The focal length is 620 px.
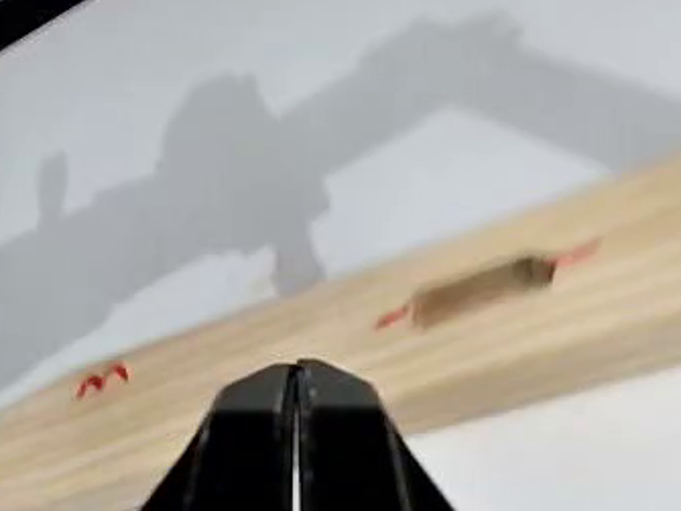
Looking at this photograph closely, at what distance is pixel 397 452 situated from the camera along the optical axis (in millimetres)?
71

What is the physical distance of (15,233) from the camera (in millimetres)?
258

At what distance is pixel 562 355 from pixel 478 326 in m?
0.017

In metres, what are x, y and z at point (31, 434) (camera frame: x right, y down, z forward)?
(-0.088, 0.050, 0.164)

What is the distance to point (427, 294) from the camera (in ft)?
0.466

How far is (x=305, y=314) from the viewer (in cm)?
15.6

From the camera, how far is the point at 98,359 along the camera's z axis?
18.9cm

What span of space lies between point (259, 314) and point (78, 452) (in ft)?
0.199

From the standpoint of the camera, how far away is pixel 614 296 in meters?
0.124

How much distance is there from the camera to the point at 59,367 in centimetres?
19.3

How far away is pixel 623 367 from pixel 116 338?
0.145 m

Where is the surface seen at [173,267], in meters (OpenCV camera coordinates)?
(-0.056, 0.004, 0.205)

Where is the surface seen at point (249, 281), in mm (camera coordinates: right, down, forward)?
(-28, 8, 187)

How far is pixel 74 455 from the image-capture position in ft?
0.505

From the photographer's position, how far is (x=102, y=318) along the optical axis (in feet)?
0.660
